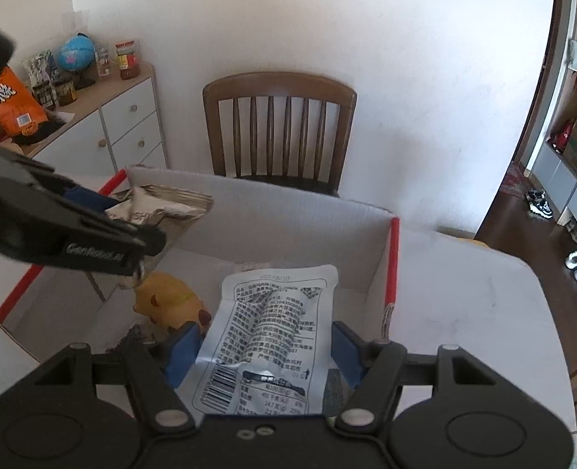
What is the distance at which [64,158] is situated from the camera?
61.6cm

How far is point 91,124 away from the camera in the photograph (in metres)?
0.69

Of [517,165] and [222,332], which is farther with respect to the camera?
[517,165]

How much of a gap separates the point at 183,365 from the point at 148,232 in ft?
0.37

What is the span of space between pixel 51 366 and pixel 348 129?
95.1 cm

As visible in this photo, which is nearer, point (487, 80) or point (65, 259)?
point (65, 259)

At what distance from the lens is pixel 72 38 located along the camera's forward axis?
74.4 centimetres

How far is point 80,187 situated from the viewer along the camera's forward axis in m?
0.18

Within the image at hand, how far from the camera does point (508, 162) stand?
904 millimetres

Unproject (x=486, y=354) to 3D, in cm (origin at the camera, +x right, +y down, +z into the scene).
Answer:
(21.9, 12.5, 27.5)

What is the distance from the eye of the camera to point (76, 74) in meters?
0.82

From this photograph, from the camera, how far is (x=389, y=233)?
258 mm

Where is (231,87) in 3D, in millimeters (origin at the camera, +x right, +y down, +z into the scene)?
(-157, -426, 832)

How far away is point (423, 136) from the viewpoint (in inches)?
36.92

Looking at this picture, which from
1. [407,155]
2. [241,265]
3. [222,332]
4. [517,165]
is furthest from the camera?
[517,165]

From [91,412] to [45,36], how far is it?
1240mm

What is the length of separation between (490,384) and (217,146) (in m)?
0.98

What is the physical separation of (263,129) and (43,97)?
2.323 feet

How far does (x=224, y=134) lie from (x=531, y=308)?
0.92 meters

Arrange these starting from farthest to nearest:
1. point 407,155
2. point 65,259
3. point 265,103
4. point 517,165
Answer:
point 517,165 > point 407,155 > point 265,103 > point 65,259

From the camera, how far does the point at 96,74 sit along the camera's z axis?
888 mm

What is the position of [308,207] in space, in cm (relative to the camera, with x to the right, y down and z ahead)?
(1.8, -2.4, 27.3)

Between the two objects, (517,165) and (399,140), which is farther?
(517,165)
